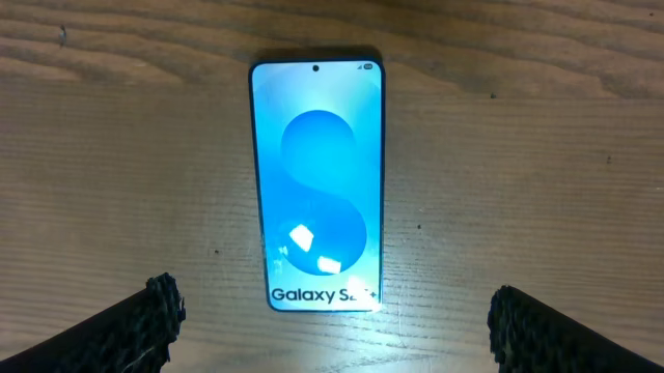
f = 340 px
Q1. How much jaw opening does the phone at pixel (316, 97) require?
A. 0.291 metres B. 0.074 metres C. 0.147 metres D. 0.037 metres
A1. B

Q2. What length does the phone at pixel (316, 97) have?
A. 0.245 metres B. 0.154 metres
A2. B

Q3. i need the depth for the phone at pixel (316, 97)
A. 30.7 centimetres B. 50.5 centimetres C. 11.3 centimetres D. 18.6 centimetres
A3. D

